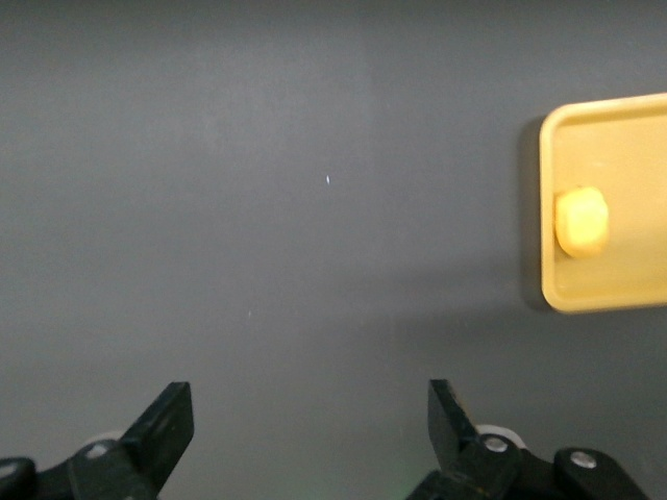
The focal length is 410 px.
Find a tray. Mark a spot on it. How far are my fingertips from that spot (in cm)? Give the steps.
Where the fingertips would meet: pixel (311, 407), depth ≈ 16.4 cm
Tray: pixel (593, 301), depth ≈ 53.0 cm
Forward = object depth − fingertip depth = 53.0 − 16.4 = 36.6 cm
Right of the fingertips ≈ 35.0 cm
Down from the fingertips ≈ 0.0 cm
Total distance = √(forward² + right² + down²) = √(36.6² + 35.0² + 0.0²) = 50.6 cm
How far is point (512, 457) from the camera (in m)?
0.100
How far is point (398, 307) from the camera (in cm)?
56.8
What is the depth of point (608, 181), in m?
0.522
